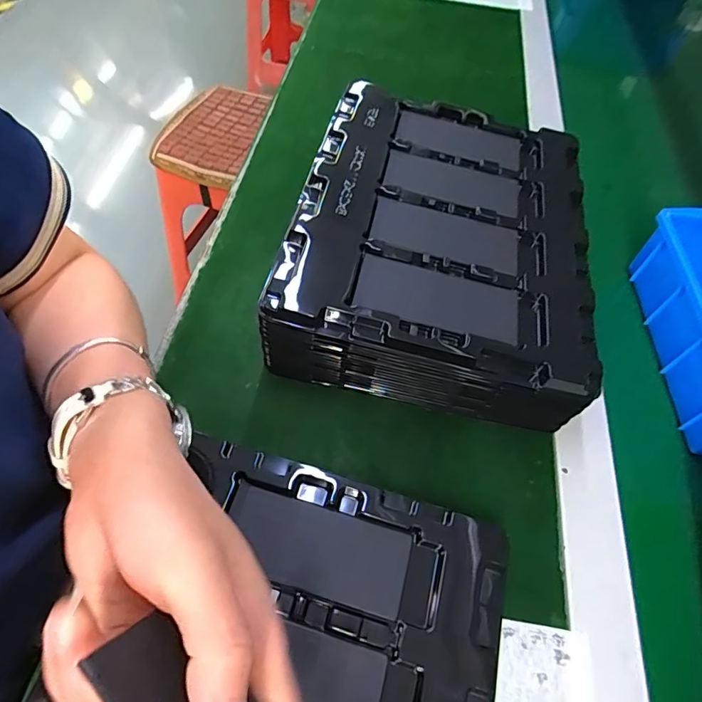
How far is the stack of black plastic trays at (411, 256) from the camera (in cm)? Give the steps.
Endpoints: (258, 301), (603, 374)
Real size: about 28.8 cm
Size in pixels = sqrt((603 - 258)^2 + (374 - 301)^2) = 353 px
Focal length: about 480 px
Depth = focal length * real size / size in pixels = 480 * 28.8 / 353 = 39.2 cm
